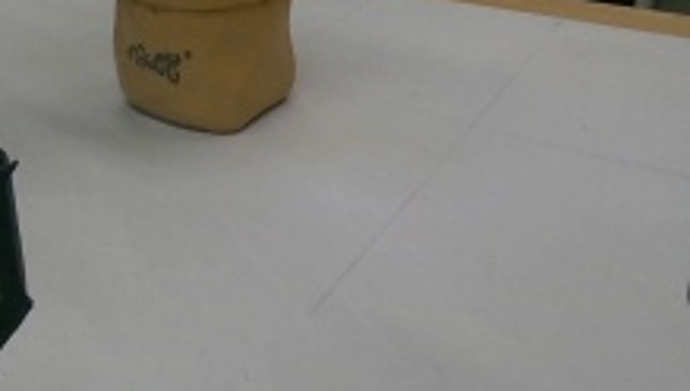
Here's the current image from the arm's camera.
Please determine how far apart the surface at [565, 61] and the white worktop at [511, 250] are. I need it in cm. Answer: approximately 16.7 centimetres
How far away does the white worktop at [511, 250] sit from the point where this was shot in cm? Answer: approximately 23.6 centimetres
How far does the surface at [196, 23] lie from the point of view of this shot in cm? Answer: approximately 27.3 centimetres
Which has more distance from the camera: the surface at [565, 61] or the surface at [505, 342]? Answer: the surface at [565, 61]
nearer the camera? the surface at [86, 7] or the surface at [74, 165] Answer: the surface at [74, 165]
From where this photo was taken, how far away is the surface at [467, 140] in cm? Answer: approximately 29.7 centimetres
Depth of the surface at [357, 159] from the viewer in cm? Answer: approximately 28.5 centimetres
